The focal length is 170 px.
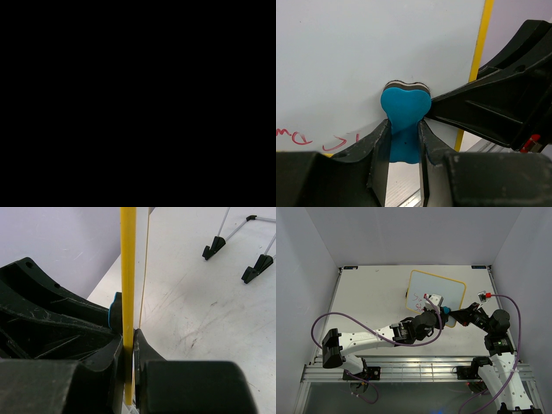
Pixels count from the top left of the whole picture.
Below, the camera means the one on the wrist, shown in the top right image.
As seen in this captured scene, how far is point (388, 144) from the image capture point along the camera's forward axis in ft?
0.43

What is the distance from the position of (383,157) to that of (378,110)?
0.05 meters

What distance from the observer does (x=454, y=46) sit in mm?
127

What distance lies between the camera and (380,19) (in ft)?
0.38

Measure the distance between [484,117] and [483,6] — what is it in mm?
83

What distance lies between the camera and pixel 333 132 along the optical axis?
155 millimetres

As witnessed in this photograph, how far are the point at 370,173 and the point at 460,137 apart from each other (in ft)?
0.35

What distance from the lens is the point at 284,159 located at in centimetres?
3.3

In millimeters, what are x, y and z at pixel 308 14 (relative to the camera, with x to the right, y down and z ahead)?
(-69, -59, 113)

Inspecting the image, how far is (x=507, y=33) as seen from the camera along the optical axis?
49.1 cm

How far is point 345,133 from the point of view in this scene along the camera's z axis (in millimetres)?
156

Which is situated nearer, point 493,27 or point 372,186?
point 372,186

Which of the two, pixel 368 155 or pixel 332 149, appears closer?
pixel 368 155

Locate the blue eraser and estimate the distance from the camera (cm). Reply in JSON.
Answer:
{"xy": [405, 103], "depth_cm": 13.0}

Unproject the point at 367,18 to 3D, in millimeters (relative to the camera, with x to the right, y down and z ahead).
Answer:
(-31, -58, 116)

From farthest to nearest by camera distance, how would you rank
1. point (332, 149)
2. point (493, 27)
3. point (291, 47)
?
point (493, 27)
point (332, 149)
point (291, 47)

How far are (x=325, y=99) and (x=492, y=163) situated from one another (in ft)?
0.47

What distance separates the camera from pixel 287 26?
0.11 meters
